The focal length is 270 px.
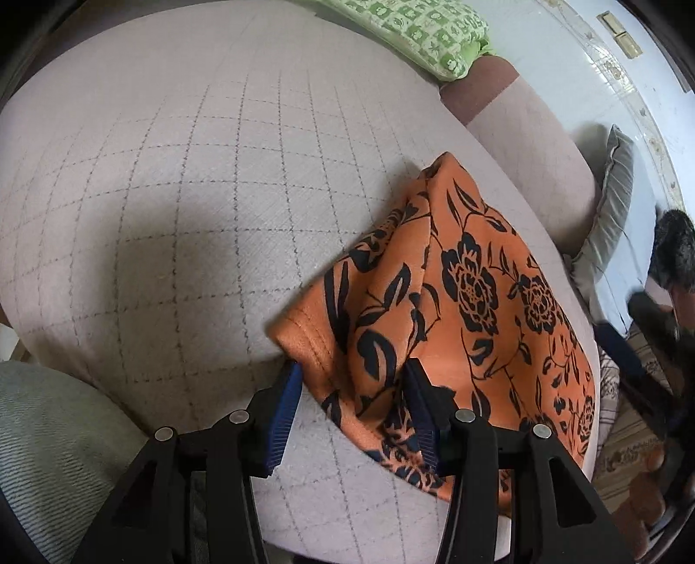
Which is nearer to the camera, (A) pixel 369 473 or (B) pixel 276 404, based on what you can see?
(B) pixel 276 404

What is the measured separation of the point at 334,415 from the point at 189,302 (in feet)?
0.301

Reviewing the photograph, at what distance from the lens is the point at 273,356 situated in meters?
0.129

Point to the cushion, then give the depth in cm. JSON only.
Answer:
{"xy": [165, 208], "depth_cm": 11.7}

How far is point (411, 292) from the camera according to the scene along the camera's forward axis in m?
0.133

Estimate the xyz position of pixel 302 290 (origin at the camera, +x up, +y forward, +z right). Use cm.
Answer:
(0.2, 14.8, -2.6)

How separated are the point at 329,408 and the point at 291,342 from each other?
0.039 meters

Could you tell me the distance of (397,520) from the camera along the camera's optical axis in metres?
0.127

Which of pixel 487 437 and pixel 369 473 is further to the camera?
pixel 369 473

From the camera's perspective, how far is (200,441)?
0.065m

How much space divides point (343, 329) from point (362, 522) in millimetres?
119

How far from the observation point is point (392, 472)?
0.443 ft

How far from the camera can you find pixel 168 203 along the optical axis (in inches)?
4.68

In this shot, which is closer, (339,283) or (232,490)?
(232,490)

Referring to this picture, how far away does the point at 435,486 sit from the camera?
5.42 inches

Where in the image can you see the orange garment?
[456,313]

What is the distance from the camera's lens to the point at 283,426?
0.086 m

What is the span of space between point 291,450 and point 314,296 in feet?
0.262

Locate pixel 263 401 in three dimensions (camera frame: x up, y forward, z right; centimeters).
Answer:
(-3.8, 8.8, -3.1)
